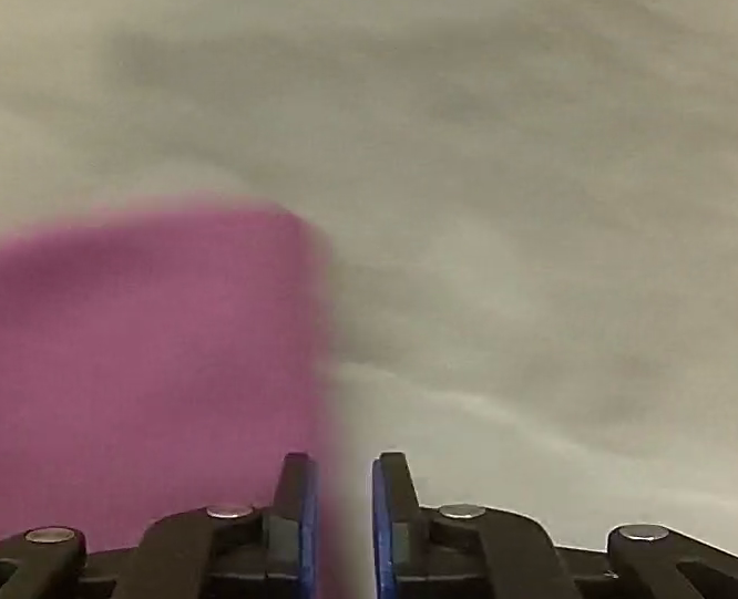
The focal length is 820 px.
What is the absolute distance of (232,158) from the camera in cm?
35.8

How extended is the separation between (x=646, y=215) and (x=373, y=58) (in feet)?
0.577

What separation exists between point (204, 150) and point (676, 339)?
22.0cm

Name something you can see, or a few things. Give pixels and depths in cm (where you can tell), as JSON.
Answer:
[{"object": "grey sheet", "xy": [670, 257], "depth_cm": 28.5}, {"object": "garment", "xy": [74, 346]}]

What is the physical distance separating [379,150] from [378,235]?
0.188ft

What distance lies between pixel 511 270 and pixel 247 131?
150mm

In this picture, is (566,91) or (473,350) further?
(566,91)

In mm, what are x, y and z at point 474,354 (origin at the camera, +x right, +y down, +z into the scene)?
(33, 17, 262)

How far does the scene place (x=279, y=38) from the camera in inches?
17.38

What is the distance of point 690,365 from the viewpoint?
0.248 meters

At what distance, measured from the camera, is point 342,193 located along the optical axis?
1.086 feet

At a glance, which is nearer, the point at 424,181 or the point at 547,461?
the point at 547,461

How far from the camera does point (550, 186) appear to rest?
12.65 inches

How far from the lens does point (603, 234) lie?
0.297 metres

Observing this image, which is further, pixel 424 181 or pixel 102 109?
pixel 102 109

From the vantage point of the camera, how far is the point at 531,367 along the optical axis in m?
0.255

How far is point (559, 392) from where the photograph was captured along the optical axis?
0.811 feet

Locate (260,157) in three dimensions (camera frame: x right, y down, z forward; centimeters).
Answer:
(-4.6, -6.1, 35.5)
